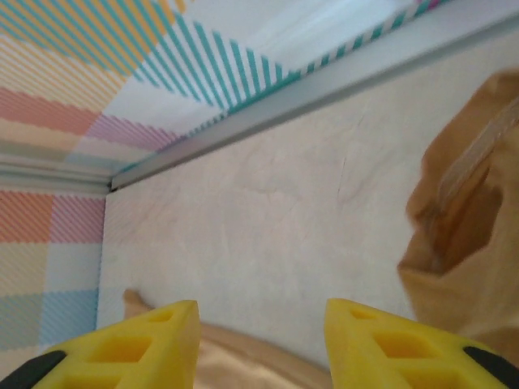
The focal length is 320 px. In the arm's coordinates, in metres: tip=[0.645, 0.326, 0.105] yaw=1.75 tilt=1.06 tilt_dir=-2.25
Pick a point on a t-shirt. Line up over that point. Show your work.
T-shirt: at (462, 227)
Spot straight below the gripper: (396, 301)
Offset right in the picture ≈ 0.032 m
Offset up in the picture ≈ 0.030 m
Picture right, in the arm's axes = (cos(yaw), sin(yaw)) = (cos(1.75), sin(1.75)) = (-0.178, 0.984)
Picture up, in the arm's axes = (-sin(yaw), cos(yaw)) = (-0.984, -0.178)
Move = offset right × picture right + offset up × picture up = 0.032 × (-0.178, 0.984) + 0.030 × (-0.984, -0.178) = (-0.035, 0.026) m
Goal = tip + move = (0.645, 0.326) + (-0.035, 0.026) = (0.610, 0.352) m
Distance to move = √((-0.035)² + 0.026²) = 0.044 m
Lined up to begin with (within 0.02 m)? 0.044 ≥ 0.02, so no
